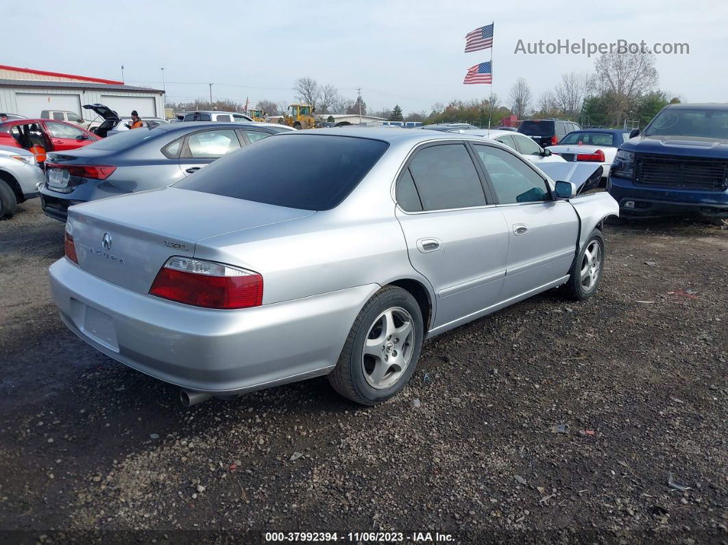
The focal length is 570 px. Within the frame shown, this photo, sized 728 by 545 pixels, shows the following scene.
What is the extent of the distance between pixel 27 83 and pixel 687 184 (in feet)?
144

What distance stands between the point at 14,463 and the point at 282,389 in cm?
143

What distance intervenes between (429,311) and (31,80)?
50.2 m

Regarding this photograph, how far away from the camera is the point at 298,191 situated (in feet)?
10.6

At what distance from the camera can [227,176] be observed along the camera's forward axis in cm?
364

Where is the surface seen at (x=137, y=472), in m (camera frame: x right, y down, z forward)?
(-1.08, 0.95, 2.69)

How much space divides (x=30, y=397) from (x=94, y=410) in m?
0.46

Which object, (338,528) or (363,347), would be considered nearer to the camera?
(338,528)

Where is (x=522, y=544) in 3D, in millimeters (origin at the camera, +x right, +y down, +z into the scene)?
(643, 1108, 2307)

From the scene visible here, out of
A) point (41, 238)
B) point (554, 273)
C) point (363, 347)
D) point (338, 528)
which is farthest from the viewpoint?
point (41, 238)

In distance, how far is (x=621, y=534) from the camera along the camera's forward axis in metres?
2.36

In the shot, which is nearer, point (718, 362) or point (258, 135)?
point (718, 362)

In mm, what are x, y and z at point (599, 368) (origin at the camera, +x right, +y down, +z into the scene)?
(1625, 662, 3910)

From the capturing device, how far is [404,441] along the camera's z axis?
3.00m

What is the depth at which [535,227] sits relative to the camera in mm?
4305

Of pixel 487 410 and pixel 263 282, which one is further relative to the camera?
pixel 487 410

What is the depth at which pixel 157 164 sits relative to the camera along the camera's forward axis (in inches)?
254

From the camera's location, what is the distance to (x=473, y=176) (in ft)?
13.0

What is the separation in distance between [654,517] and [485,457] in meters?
0.77

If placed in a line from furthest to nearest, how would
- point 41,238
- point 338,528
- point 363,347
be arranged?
point 41,238 → point 363,347 → point 338,528

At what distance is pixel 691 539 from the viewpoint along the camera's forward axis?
2.33m

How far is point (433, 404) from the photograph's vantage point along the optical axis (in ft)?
11.2

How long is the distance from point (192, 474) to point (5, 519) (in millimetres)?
758
